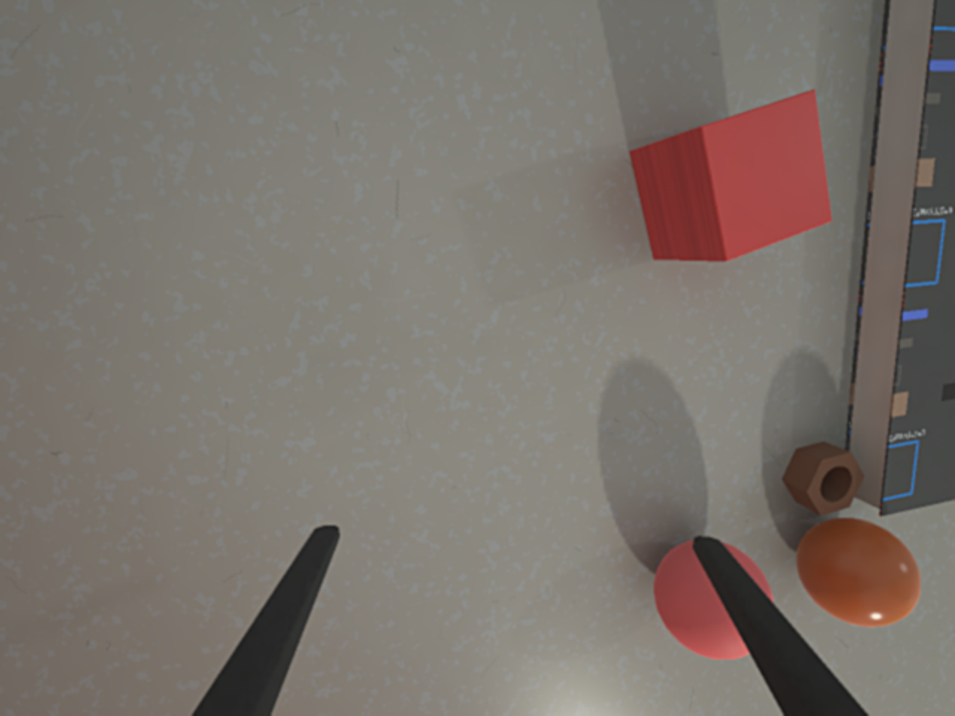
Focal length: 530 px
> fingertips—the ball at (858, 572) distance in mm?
That's about 168 millimeters.
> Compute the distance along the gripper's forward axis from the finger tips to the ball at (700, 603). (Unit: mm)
About 52 millimeters.
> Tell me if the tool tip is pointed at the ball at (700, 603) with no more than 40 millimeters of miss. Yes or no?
no
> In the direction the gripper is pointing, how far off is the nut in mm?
93 millimeters forward.
